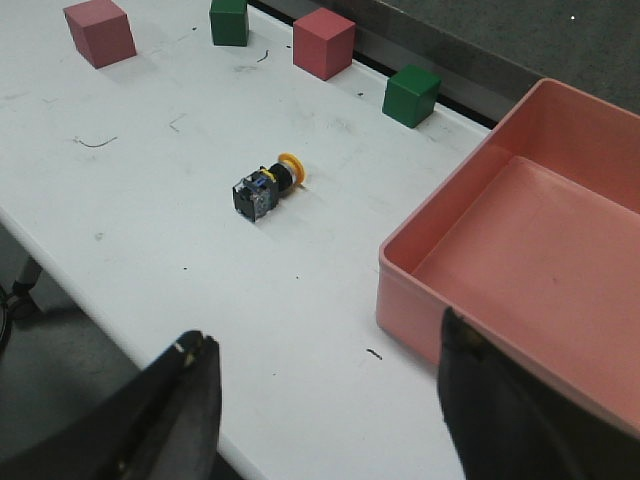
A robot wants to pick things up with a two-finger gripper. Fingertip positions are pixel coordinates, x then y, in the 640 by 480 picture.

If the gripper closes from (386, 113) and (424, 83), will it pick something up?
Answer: No

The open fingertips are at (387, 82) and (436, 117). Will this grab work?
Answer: Yes

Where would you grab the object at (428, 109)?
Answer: [[375, 94], [437, 113]]

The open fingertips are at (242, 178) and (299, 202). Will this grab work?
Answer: Yes

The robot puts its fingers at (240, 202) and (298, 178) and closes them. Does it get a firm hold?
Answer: No

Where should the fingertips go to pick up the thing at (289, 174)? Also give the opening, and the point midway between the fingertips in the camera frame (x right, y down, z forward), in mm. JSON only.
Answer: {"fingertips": [[228, 190], [308, 192]], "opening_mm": 85, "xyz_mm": [-52, -39, 524]}

